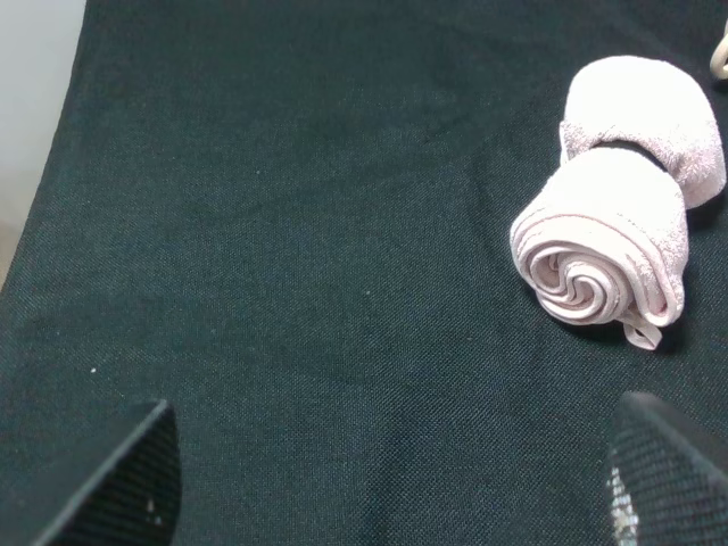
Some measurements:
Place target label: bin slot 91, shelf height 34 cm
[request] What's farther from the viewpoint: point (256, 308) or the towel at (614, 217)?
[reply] point (256, 308)
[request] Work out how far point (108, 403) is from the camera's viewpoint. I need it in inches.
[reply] about 15.6 in
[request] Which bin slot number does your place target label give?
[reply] The label gives bin slot 91.
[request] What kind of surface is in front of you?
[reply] It is a surface covered with dark woven cloth.
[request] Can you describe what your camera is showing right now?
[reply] Two pale pink pieces of rolled, fluffy fabric sit near the right side of a dark cloth, with the dark, ridged tips of a gripper at the bottom corners.
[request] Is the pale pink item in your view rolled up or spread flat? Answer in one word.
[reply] Rolled
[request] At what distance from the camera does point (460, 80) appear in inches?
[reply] about 21.6 in
